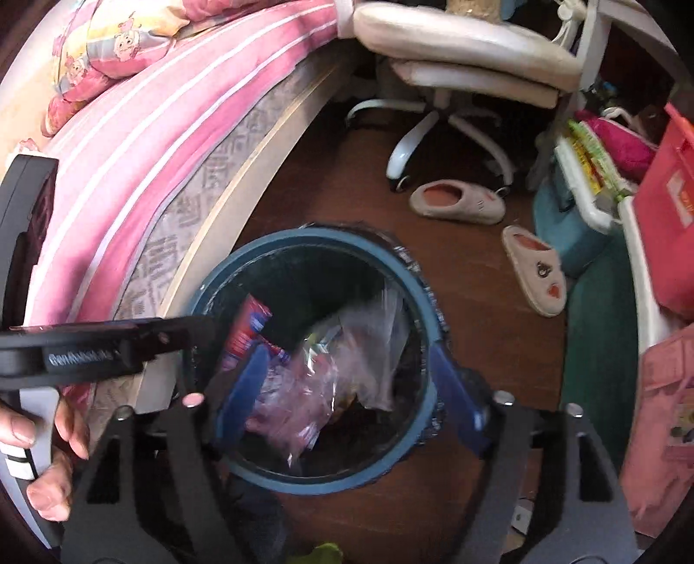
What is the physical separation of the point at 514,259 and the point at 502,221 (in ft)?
0.425

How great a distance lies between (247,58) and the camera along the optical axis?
0.334 meters

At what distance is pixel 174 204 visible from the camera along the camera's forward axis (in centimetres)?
30.8

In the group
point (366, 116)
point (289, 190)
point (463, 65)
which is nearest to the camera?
point (463, 65)

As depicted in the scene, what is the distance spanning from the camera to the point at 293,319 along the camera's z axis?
0.411 m

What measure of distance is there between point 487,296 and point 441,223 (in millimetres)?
217

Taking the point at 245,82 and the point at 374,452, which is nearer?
the point at 374,452

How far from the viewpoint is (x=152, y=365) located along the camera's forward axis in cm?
29.4

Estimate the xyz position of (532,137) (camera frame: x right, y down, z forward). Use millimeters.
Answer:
(638, -485, 662)

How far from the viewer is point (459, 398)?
0.083 metres

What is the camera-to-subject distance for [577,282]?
46.0cm

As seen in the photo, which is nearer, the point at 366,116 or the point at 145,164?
the point at 145,164

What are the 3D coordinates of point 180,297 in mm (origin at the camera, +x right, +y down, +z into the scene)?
(-248, 29, 342)

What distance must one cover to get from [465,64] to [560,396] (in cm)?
70.6

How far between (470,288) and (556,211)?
30.8 centimetres

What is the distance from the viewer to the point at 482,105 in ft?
2.428

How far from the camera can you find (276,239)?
295 millimetres

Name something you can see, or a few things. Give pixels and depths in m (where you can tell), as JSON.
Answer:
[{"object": "white swivel chair", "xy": [456, 65], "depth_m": 0.329}, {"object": "clear plastic bag", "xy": [373, 343]}]
